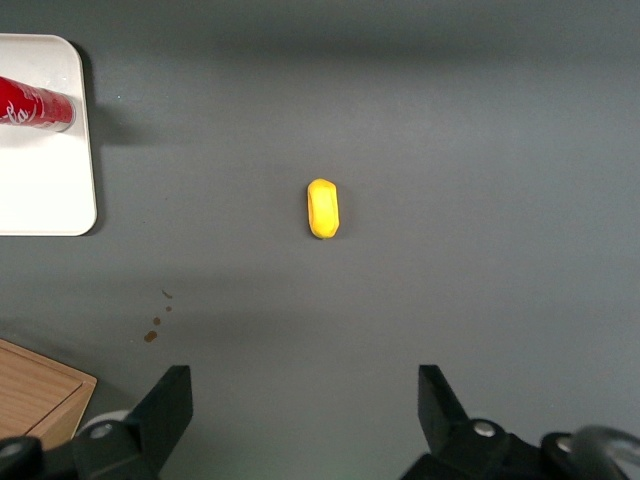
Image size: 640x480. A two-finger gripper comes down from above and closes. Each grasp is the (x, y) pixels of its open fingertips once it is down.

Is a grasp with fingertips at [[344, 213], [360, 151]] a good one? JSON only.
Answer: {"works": false, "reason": "misses"}

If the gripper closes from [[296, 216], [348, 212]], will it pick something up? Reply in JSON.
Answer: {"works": true}

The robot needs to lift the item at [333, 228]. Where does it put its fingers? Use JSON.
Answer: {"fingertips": [[302, 208], [343, 207]]}

